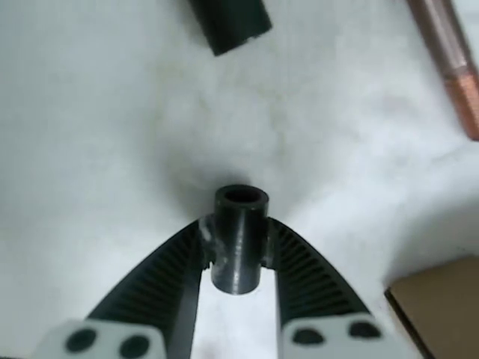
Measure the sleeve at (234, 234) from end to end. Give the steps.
Actual span ≈ 4.1 cm
Edges: (232, 185), (238, 294)
Span in the image = sqrt((238 - 232)^2 + (294 - 185)^2) = 109 px
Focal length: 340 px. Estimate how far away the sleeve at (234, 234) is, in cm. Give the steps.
Distance = focal length * actual span / span in the image = 340 * 4.1 / 109 = 12.8 cm
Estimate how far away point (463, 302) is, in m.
0.14
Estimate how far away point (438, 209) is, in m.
0.15
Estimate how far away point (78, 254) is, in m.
0.15
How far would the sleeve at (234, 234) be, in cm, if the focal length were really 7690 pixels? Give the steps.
Distance = focal length * actual span / span in the image = 7690 * 4.1 / 109 = 289.3 cm
